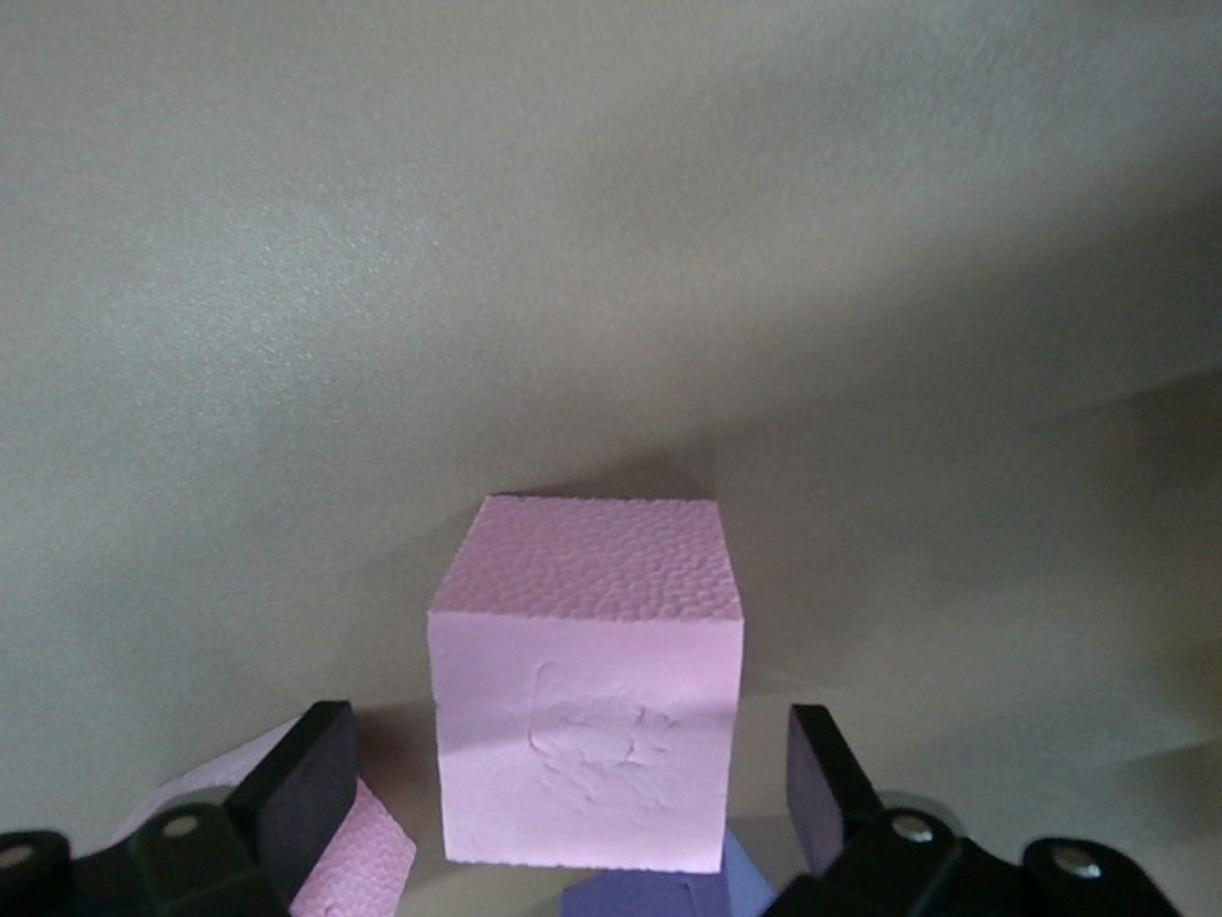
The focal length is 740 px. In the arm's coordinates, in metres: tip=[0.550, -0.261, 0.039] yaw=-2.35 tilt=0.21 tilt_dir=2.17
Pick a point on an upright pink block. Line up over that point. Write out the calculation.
Upright pink block: at (587, 698)
Spot straight below the gripper: (570, 746)
Error right in the picture ≈ 0.006 m
Error up in the picture ≈ 0.021 m
Picture right, in the arm's axes = (cos(yaw), sin(yaw)) = (cos(-2.35), sin(-2.35)) = (-0.703, -0.711)
Picture up, in the arm's axes = (-sin(yaw), cos(yaw)) = (0.711, -0.703)
Move = error right · picture right + error up · picture up = 0.006 · (-0.703, -0.711) + 0.021 · (0.711, -0.703) = (0.011, -0.019) m
New position = tip + move = (0.550, -0.261) + (0.011, -0.019) = (0.561, -0.280) m
Length of the move = √(0.011² + (-0.019)²) = 0.022 m
Lined up before moving (within 0.02 m)? 0.022 ≥ 0.02, so no
